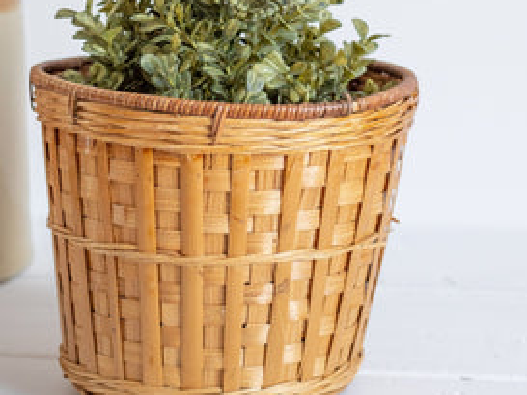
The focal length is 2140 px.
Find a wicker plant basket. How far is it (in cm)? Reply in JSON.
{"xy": [217, 243], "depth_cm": 95.3}
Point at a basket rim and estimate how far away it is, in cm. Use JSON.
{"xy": [224, 106], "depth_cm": 94.0}
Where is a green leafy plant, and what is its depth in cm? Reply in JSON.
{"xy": [221, 20], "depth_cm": 98.9}
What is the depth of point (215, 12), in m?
1.002
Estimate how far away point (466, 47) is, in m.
1.281
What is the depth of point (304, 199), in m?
0.958
